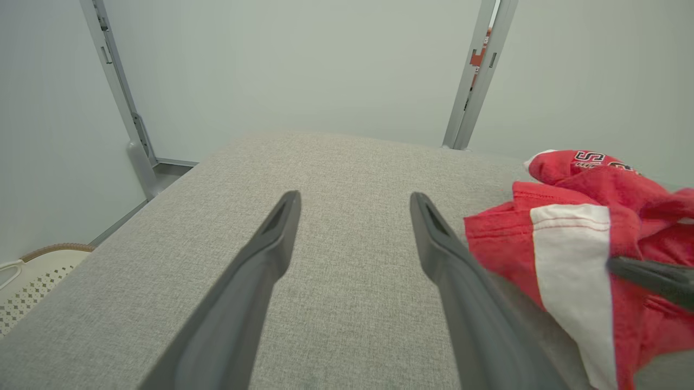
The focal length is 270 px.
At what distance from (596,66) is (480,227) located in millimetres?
728

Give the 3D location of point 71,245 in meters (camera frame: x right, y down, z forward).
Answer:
(-0.526, 0.113, 0.478)

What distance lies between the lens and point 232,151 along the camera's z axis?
1.370 ft

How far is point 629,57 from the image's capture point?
595 millimetres

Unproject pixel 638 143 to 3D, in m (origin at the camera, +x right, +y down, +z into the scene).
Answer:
(0.818, -0.119, 0.699)

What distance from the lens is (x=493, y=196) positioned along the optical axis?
12.99 inches

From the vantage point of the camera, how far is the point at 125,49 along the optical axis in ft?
2.390

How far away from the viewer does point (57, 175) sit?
47.9 centimetres

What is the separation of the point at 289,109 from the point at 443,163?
0.527 metres

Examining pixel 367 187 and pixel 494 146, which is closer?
pixel 367 187

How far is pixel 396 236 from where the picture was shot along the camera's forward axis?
0.862 feet

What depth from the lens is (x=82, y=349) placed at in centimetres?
17.0

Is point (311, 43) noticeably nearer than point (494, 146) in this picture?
Yes

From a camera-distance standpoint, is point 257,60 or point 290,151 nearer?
point 290,151

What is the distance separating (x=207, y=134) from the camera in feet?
2.792

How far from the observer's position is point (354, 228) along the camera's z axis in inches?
10.63

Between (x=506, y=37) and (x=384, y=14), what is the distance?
0.970 ft

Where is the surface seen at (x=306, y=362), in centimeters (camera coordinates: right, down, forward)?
(-2.7, 11.9, 17.5)

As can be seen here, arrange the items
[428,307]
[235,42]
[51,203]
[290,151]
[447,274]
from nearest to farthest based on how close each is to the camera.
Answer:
[447,274]
[428,307]
[290,151]
[51,203]
[235,42]

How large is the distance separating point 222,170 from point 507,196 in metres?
0.378

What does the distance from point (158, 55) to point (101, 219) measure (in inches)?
18.63

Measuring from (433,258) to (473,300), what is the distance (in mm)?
18

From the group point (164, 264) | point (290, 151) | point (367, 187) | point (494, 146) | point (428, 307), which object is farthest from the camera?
point (494, 146)
